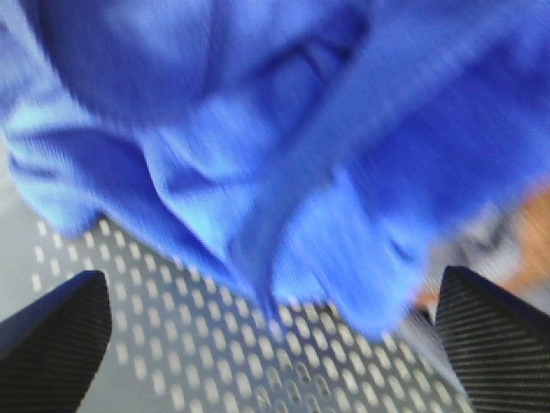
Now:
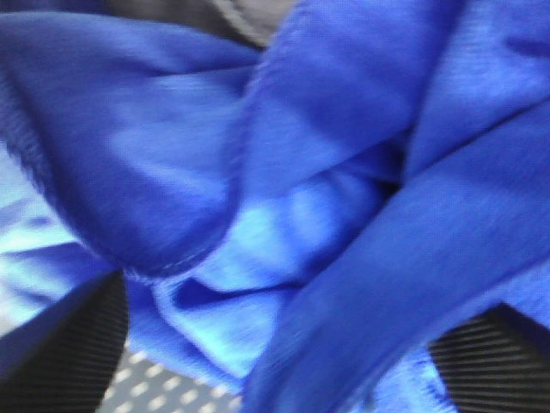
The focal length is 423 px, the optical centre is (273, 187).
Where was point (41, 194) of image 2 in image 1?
[46, 58]
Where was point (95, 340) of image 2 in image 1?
on the gripper
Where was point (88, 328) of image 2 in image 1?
on the gripper
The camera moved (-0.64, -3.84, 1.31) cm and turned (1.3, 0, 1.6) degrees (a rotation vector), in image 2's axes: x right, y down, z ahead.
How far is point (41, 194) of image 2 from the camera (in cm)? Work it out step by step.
Match in image 1: (46, 58)
Lens distortion: small
Corrected for the turn = (46, 58) rotated by (-1.3, 0, -1.6) degrees = (44, 75)
Disparity in y = 75 - 194 = -119 px
Pixels from centre = 75 - 187 = -112 px
Depth = (focal length * move down - pixels from centre * move ahead) / disparity = (423 * (-3.84) - (-112) * 1.31) / (-119) = (-1624.32 - (-146.72)) / (-119) = -1477.6 / (-119) = 12.4 cm
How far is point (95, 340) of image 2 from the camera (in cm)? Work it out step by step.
Match in image 1: it moves with the camera, so can't triangulate
Estimated depth ~ 10.0 cm
